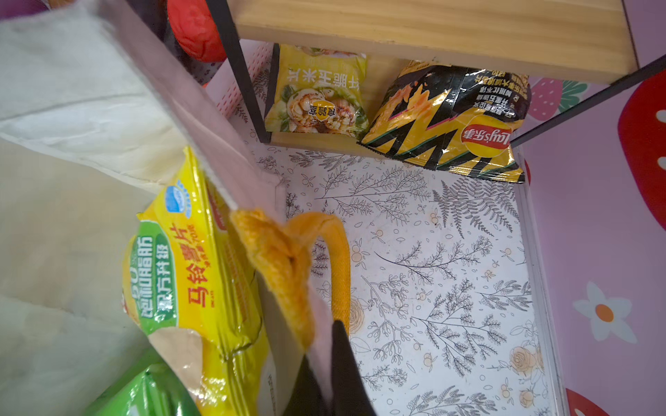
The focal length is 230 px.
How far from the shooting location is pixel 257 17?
5.79 inches

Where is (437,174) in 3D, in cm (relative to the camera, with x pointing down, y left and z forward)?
(-3.6, -15.4, 33.0)

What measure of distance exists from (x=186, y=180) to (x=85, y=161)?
0.207 ft

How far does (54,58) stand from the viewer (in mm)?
80

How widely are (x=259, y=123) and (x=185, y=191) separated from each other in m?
0.17

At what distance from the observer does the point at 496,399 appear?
0.28 metres

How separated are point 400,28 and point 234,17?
10.7 centimetres

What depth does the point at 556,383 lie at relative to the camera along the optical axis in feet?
0.97

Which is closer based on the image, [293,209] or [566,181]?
[293,209]

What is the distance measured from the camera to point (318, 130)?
0.28m

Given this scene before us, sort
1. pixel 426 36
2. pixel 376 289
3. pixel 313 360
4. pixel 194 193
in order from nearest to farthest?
pixel 313 360
pixel 194 193
pixel 426 36
pixel 376 289

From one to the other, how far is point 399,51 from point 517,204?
0.31 m

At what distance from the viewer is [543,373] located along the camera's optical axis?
0.943ft

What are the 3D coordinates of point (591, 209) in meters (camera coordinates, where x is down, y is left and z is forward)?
(0.009, -0.332, 0.294)

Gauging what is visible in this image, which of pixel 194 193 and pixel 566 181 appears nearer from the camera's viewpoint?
pixel 194 193

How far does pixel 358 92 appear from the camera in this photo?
0.934 ft

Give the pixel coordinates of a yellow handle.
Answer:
(338, 252)

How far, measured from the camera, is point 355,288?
288 mm
